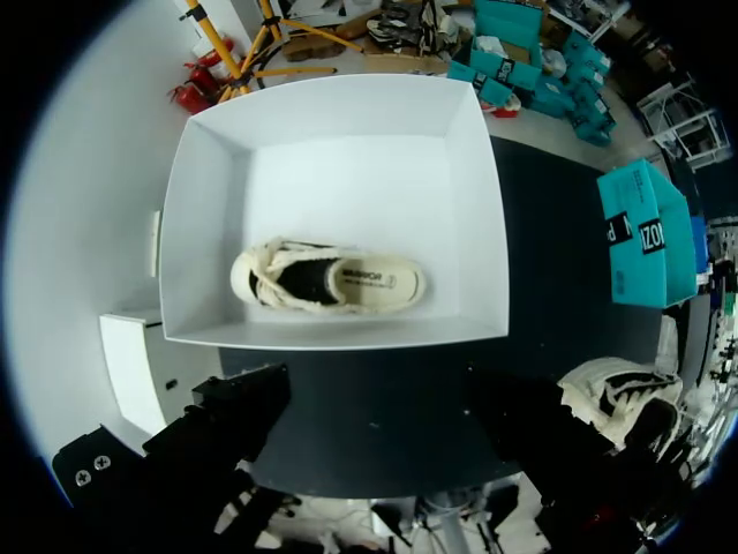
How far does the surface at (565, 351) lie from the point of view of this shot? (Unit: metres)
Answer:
0.348 m
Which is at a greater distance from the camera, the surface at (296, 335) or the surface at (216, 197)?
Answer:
the surface at (216, 197)
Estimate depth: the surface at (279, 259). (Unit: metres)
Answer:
0.268 m
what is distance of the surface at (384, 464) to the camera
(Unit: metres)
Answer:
0.347 m
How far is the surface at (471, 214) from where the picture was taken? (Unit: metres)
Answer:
0.277 m
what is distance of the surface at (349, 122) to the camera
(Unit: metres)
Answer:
0.302 m
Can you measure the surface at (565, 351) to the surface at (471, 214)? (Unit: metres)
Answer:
0.332 m
